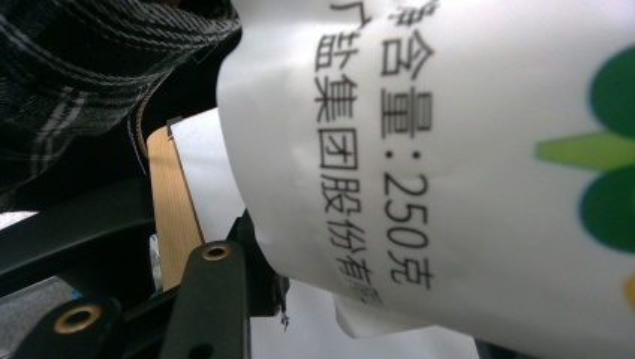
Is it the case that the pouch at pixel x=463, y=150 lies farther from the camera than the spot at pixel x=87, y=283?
No
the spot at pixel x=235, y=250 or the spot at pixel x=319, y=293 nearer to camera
spot at pixel x=235, y=250
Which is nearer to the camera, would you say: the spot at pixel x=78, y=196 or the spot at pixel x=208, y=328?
spot at pixel x=208, y=328
